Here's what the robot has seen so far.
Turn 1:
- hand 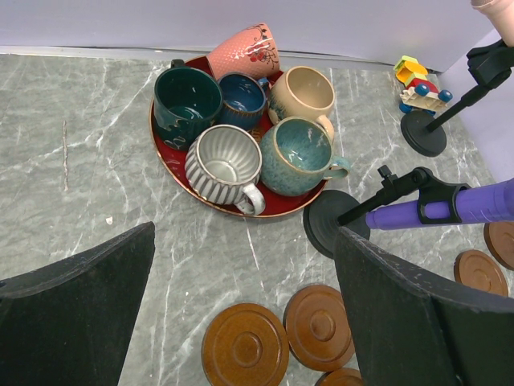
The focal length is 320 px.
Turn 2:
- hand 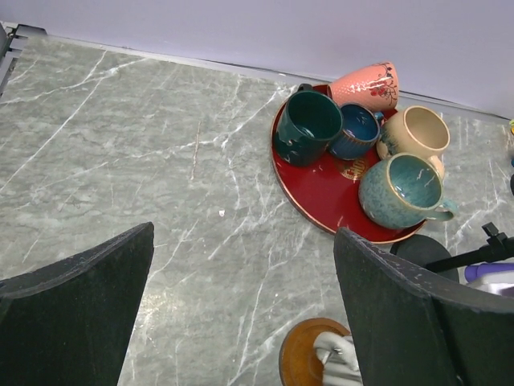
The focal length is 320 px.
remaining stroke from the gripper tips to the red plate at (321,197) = 9.1in
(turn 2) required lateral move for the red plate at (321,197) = right
